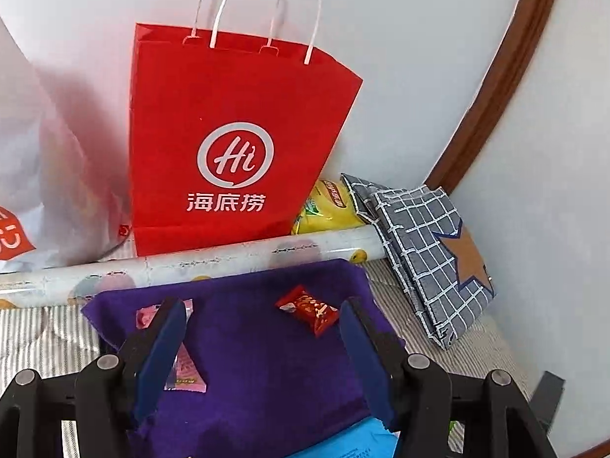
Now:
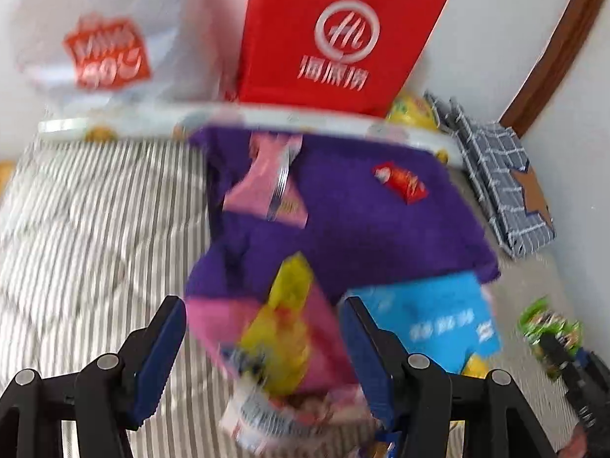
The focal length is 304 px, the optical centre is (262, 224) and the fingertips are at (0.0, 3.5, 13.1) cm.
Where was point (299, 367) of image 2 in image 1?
out of view
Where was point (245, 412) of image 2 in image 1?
out of view
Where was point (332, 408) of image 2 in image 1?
out of view
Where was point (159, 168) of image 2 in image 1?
[63, 339]
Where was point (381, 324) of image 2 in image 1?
out of view
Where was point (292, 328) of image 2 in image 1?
out of view
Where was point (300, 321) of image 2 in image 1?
out of view
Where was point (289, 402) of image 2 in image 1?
out of view
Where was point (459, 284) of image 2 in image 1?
[361, 435]
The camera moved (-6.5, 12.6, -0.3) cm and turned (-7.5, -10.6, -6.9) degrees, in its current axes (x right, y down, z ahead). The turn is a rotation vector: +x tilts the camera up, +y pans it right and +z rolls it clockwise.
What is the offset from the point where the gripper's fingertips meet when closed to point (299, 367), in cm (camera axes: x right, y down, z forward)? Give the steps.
Same point in image 1: out of view, so can't triangulate
Depth ~ 16.6 cm
Right of the camera ~ 2.2 cm
Down from the camera ~ 8.5 cm
Offset = (right, down, depth) - fingertips = (2.2, 8.5, 16.6) - (0.0, 3.5, 13.1) = (2.2, 5.0, 3.5) cm
Between the fingers? no
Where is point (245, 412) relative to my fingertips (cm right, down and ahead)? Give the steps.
Same point in image 1: out of view, so can't triangulate
Depth ~ 15.5 cm
Right of the camera ~ -1.0 cm
Down from the camera ~ 11.2 cm
Offset = (right, down, depth) - fingertips = (-1.0, 11.2, 15.5) - (0.0, 3.5, 13.1) = (-1.0, 7.7, 2.4) cm
Between the fingers? no
